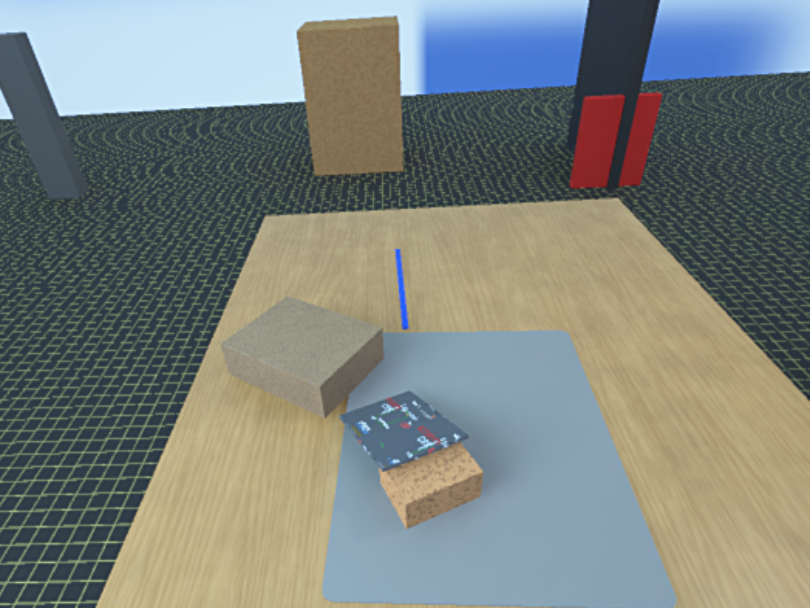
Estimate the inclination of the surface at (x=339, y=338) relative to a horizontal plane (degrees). 0
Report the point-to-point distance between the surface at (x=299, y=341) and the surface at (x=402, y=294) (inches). 9
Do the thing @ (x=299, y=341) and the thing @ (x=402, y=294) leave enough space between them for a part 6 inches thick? no
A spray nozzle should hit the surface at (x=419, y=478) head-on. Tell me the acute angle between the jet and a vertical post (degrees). 0
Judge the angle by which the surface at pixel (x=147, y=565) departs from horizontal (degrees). 0
